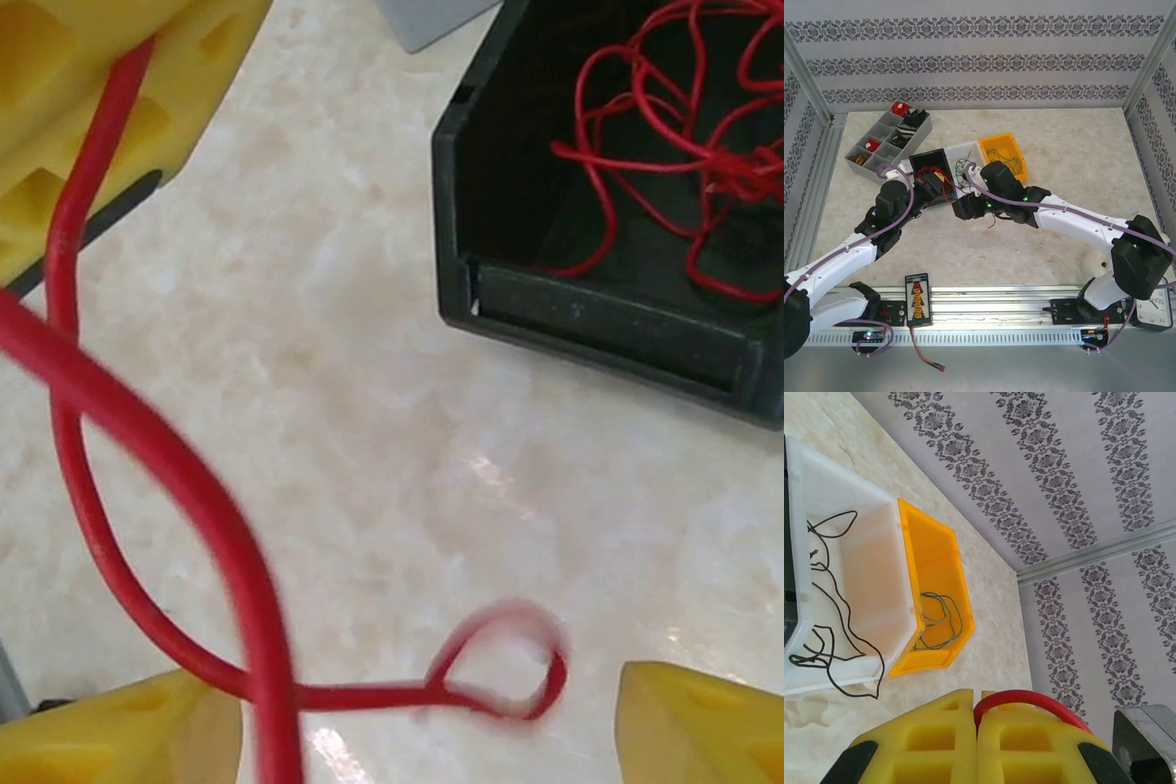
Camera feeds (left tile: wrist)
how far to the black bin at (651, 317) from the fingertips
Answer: 6.1 inches
